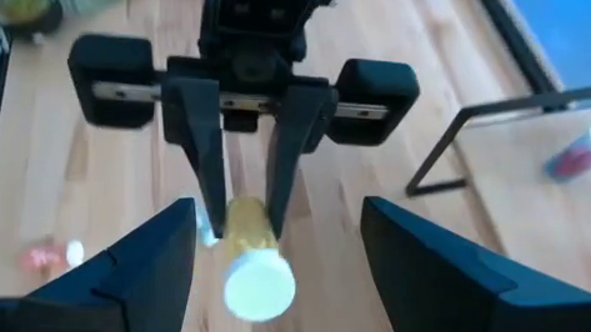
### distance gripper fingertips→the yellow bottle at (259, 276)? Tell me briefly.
Close to 3.3 cm.

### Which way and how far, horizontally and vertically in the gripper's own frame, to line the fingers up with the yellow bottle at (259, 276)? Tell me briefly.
Go 0.7 cm left and 3.0 cm down.

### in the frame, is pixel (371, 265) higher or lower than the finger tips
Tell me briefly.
In the frame, pixel (371, 265) appears lower than the finger tips.

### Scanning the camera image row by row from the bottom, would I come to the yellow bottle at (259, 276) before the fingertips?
Yes.

